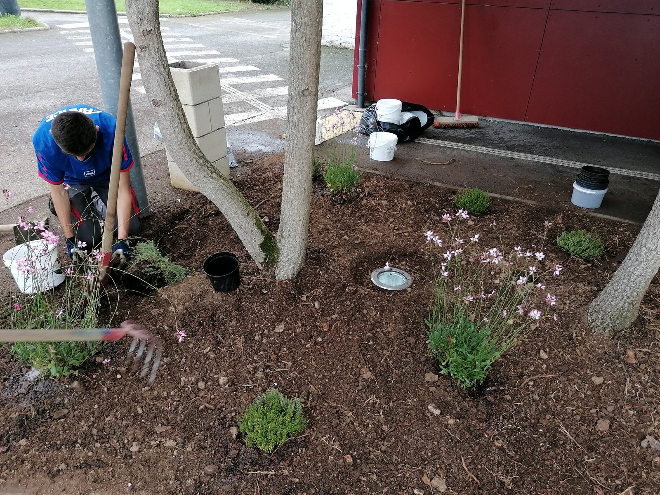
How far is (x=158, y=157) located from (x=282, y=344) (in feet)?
11.8

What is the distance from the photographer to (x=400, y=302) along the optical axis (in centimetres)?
301

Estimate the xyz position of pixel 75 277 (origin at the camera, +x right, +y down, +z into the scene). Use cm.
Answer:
(-157, 19, 273)

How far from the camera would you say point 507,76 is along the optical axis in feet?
21.4

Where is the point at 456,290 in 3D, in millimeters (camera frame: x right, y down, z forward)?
(875, 298, 3055)

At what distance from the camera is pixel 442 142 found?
20.3 feet

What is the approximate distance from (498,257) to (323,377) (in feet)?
4.17

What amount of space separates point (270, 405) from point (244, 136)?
4.62m

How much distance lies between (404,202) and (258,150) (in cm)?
233

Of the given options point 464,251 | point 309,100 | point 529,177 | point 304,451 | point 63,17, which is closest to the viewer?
point 304,451

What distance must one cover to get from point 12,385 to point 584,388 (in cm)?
315

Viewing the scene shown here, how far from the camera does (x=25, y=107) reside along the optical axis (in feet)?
22.2

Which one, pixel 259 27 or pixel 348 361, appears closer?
pixel 348 361

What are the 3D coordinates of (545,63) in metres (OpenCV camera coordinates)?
(3.04, -2.60, 6.23)

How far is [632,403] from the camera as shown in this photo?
238cm

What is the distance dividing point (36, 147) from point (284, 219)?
70.1 inches

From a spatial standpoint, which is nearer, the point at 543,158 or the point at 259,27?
the point at 543,158

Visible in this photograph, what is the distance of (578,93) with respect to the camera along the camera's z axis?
6.24 meters

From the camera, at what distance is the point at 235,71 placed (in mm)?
9828

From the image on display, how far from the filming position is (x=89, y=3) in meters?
3.21

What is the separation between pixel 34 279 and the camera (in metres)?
2.53

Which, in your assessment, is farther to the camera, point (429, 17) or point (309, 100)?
point (429, 17)

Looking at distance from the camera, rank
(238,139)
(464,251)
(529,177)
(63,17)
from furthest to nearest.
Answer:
(63,17)
(238,139)
(529,177)
(464,251)
